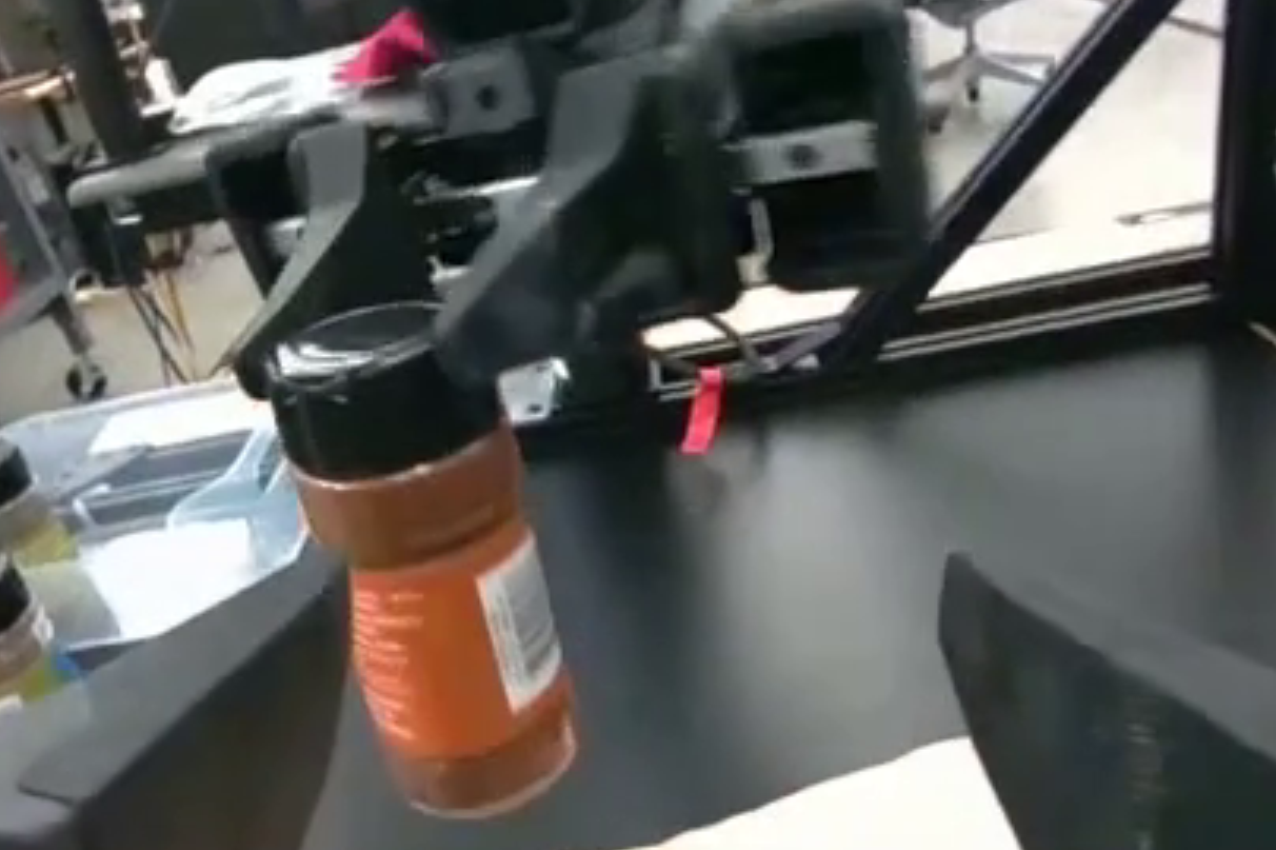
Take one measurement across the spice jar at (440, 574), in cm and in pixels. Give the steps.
Real size ~ 10.8 cm
Endpoints: (355, 310), (515, 803)
Size in pixels = sqrt((515 - 355)**2 + (803 - 310)**2) = 518 px
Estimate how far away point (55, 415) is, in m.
0.62
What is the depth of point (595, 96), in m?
0.21
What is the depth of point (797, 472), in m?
0.53
